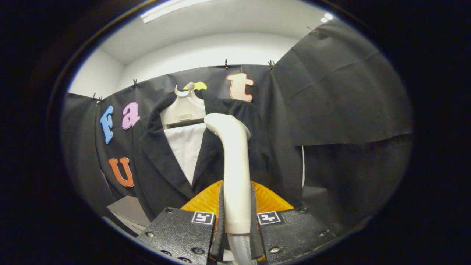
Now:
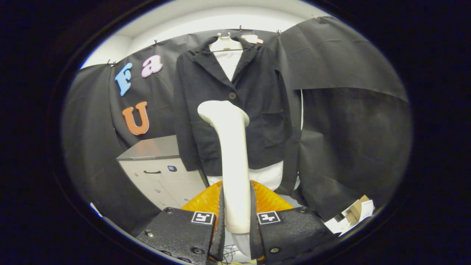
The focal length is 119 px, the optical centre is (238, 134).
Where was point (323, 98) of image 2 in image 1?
[331, 152]
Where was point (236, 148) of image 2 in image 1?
moved
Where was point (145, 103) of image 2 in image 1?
[127, 159]
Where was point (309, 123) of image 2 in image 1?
[312, 178]
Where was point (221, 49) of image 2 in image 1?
[174, 119]
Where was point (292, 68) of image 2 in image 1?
[290, 115]
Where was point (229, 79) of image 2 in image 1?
[187, 181]
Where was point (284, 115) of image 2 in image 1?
hidden
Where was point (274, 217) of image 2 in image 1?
on the gripper
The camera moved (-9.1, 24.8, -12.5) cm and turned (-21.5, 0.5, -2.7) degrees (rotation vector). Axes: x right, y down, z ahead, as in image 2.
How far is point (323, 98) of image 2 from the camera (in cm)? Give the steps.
Same point in image 1: (331, 152)
Lens distortion: too large to triangulate
Estimated depth ≈ 66.2 cm
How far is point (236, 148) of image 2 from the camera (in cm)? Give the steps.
Same point in image 1: it moved, so can't triangulate
Estimated depth ≈ 13.3 cm
